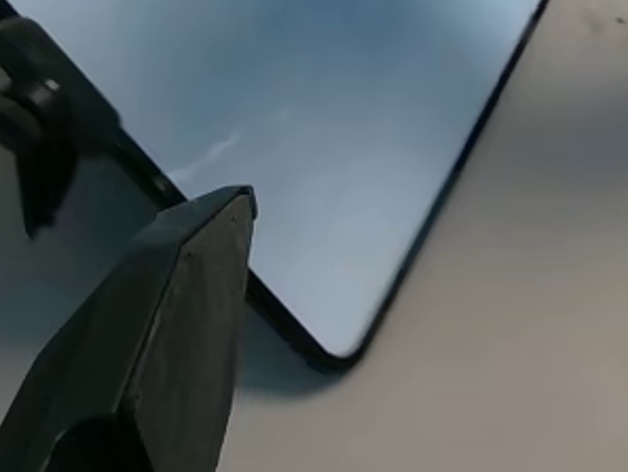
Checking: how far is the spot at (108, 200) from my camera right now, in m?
That's 0.120 m.

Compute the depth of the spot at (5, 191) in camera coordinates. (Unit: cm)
Maybe 11.9 cm.

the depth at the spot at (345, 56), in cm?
Depth: 11.3 cm.

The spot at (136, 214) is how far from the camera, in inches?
About 4.7 in.

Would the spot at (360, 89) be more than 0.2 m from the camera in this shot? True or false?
false

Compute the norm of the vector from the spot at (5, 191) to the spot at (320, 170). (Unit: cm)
~4.4 cm

